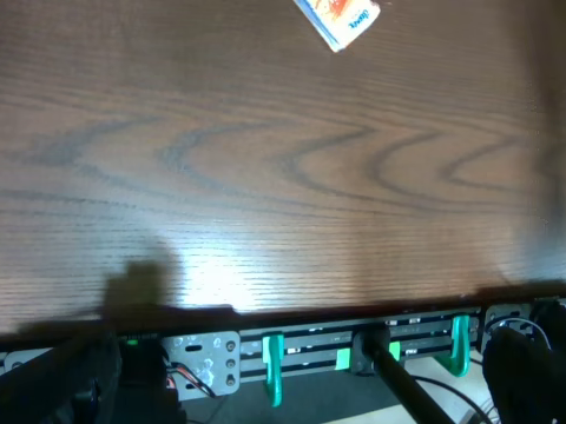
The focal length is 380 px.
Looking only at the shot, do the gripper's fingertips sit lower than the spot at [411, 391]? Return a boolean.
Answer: False
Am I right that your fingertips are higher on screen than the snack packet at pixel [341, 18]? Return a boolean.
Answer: False
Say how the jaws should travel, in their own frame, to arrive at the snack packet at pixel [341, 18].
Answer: Right 3.9 cm, then up 7.9 cm, then forward 35.3 cm
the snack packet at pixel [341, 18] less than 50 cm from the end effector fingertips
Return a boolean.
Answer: True
